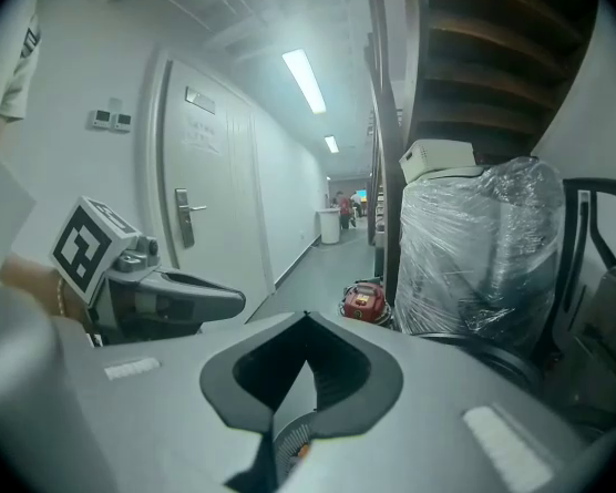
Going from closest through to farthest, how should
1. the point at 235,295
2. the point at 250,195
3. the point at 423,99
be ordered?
the point at 235,295
the point at 423,99
the point at 250,195

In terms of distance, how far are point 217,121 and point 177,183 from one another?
584 millimetres

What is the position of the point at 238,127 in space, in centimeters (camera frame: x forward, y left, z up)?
(114.5, 59.1, 98.6)

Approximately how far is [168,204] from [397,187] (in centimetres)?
142.4

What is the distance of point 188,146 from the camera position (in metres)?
0.749

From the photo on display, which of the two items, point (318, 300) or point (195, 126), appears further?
point (318, 300)

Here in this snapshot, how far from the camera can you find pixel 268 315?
142.7 cm

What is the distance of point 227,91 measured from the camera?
933 mm

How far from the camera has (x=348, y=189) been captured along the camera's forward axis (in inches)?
161.85

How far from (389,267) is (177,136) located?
165.7 cm

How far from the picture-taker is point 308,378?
0.826 meters

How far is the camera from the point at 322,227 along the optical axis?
334.6 cm

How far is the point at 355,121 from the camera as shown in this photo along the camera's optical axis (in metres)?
2.273

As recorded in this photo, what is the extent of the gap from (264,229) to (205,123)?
102.1 cm

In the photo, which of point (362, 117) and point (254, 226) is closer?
point (254, 226)

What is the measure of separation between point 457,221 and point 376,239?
1.250 m

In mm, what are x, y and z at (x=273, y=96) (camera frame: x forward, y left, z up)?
(1541, 435, 1792)

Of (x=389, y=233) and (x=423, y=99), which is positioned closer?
(x=423, y=99)

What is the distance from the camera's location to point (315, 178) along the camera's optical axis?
3396 millimetres

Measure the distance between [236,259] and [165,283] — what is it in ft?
3.938

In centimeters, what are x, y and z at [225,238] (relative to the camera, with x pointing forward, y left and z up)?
(112.0, 59.0, 5.0)

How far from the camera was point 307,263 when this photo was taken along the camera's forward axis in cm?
254.4

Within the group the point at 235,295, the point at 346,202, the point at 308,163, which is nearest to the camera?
the point at 235,295
